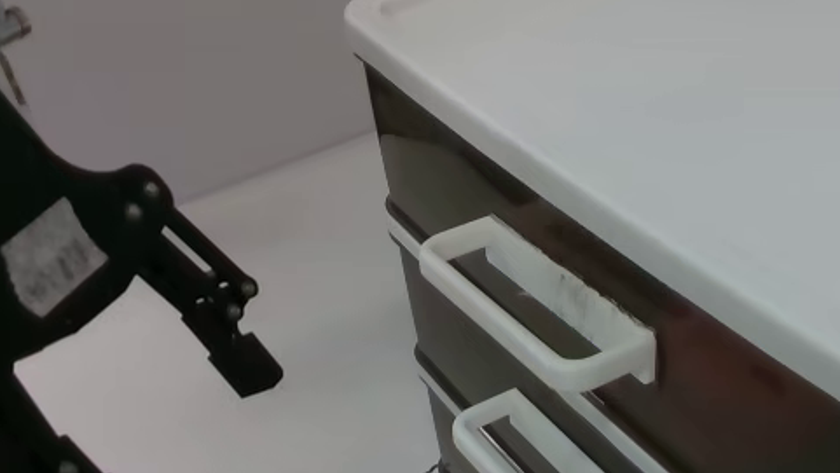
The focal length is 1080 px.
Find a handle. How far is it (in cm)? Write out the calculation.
Location: (627, 344)
Edges: (509, 352), (567, 271)
Apparent span = √((567 − 509)² + (352 − 271)²) = 100 px
True span ≈ 3.5 cm
Depth = focal length × true span ÷ apparent span = 1080 × 3.5 ÷ 100 = 37.8 cm
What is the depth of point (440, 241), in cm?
42.8
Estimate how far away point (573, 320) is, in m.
0.382
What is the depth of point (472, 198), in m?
0.423
